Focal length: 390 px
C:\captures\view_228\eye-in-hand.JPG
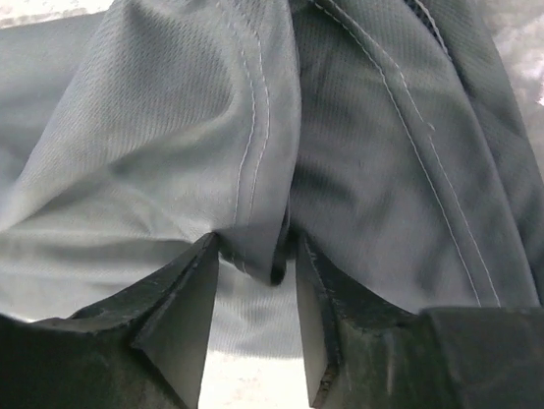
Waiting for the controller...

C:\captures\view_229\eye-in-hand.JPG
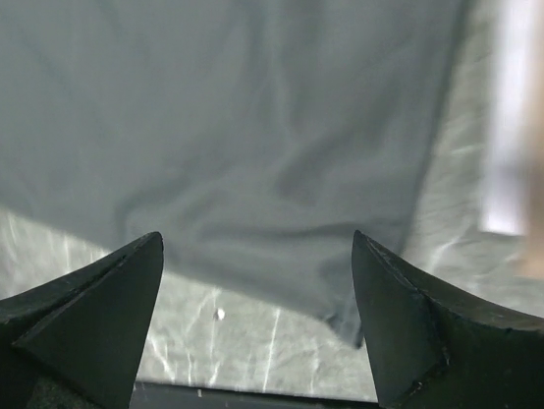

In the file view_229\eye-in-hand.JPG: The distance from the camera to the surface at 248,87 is 24.2cm.
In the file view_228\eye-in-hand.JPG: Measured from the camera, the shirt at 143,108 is 12.3cm away.
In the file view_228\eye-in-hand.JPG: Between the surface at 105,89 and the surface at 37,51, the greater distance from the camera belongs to the surface at 37,51.
